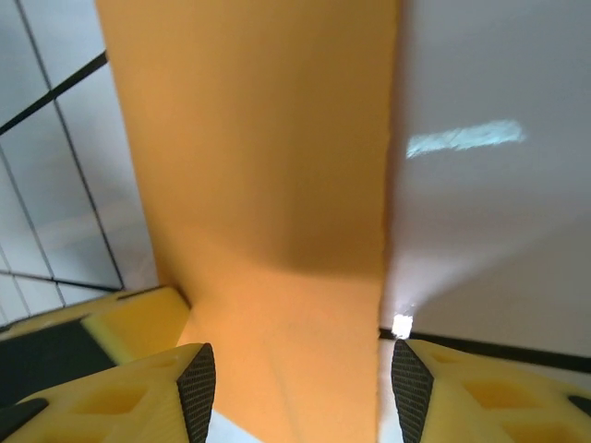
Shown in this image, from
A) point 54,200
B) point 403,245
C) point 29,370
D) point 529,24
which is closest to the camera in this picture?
point 529,24

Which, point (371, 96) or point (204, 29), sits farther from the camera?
point (204, 29)

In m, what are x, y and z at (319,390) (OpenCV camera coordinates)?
(0.008, 0.056, 0.123)

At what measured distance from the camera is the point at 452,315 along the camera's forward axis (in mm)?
86

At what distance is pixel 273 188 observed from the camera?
0.345 feet

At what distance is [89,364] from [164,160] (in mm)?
72

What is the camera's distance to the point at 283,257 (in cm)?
11.2

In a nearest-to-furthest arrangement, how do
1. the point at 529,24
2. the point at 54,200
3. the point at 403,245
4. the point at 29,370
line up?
the point at 529,24 → the point at 403,245 → the point at 29,370 → the point at 54,200

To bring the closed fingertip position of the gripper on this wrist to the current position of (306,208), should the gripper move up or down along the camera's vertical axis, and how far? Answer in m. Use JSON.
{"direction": "up", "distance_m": 0.039}

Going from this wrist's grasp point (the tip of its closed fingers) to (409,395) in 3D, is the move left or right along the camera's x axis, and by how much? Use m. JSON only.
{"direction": "right", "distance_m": 0.024}

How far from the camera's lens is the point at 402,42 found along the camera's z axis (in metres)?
0.07

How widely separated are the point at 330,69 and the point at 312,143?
18mm

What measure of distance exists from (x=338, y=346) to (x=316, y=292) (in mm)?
18

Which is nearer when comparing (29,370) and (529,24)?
(529,24)

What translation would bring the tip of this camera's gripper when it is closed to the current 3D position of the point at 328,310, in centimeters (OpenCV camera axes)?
(0.8, -0.9, 1.5)

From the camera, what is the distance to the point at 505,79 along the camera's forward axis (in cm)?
6.5

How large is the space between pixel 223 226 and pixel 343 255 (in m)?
0.05

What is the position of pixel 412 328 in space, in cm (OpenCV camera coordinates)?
(3.0, 2.6, 9.3)

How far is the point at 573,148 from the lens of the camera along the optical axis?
62 mm

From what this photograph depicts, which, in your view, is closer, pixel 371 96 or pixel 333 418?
pixel 371 96

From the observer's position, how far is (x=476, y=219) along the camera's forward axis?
2.98 inches

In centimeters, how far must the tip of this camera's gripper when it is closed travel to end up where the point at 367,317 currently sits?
2.1

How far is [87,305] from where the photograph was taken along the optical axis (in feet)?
0.49

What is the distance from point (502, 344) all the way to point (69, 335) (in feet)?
0.40

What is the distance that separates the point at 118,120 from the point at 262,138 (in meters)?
0.07

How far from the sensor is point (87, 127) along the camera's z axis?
15.7 centimetres

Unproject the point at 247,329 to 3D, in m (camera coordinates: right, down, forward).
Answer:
(-0.018, 0.039, 0.136)
